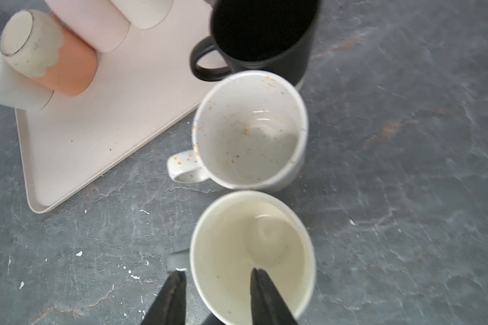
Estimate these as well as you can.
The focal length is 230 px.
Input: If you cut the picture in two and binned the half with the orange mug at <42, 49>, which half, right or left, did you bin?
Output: left
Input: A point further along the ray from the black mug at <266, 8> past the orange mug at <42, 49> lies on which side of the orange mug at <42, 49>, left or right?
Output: left
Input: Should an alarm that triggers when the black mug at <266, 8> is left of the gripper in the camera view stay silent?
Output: yes
